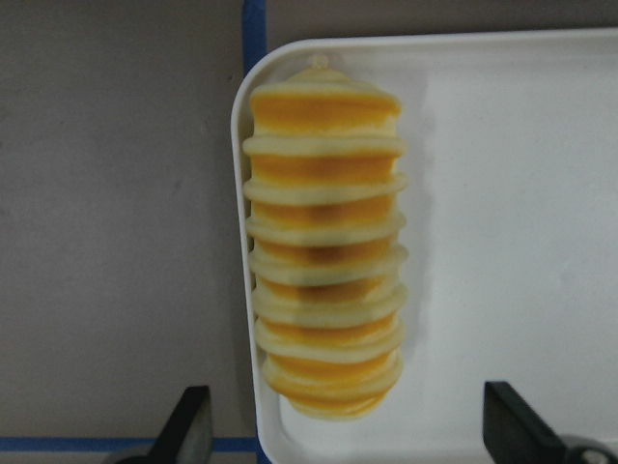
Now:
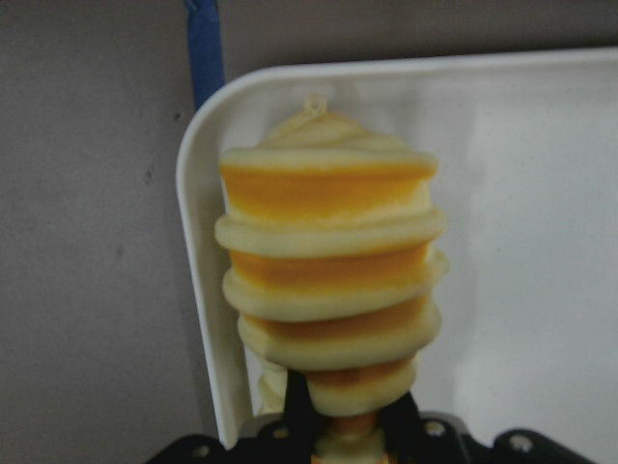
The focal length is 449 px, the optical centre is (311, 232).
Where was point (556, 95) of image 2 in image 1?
[506, 67]
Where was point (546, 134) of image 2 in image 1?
[499, 96]
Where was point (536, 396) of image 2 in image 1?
[498, 307]
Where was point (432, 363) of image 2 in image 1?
[417, 279]
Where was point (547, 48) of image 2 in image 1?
[499, 33]
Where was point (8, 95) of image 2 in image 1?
[103, 60]
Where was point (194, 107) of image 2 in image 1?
[244, 71]
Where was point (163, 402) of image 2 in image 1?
[203, 315]
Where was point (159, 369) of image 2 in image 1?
[202, 285]
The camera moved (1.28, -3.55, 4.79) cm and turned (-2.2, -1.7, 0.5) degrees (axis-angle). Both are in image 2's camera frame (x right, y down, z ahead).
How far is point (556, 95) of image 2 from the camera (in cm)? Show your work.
In image 1: (506, 67)
Lens distortion: small
Corrected for the turn = (506, 67) rotated by (2.2, 1.7, -0.5) degrees = (524, 43)
Parallax in y = 43 − 95 = -52 px
Pixels from centre = 43 − 232 = -189 px
Depth = (focal length × move down − pixels from centre × move ahead) ÷ parallax = (449 × (-3.55) − (-189) × 4.79) ÷ (-52) = (-1593.95 − (-905.31)) ÷ (-52) = -688.64 ÷ (-52) = 13.2 cm
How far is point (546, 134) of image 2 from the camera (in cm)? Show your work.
In image 1: (499, 96)
Lens distortion: small
Corrected for the turn = (499, 96) rotated by (2.2, 1.7, -0.5) degrees = (516, 73)
Parallax in y = 73 − 134 = -61 px
Pixels from centre = 73 − 232 = -159 px
Depth = (focal length × move down − pixels from centre × move ahead) ÷ parallax = (449 × (-3.55) − (-159) × 4.79) ÷ (-61) = (-1593.95 − (-761.61)) ÷ (-61) = -832.34 ÷ (-61) = 13.6 cm
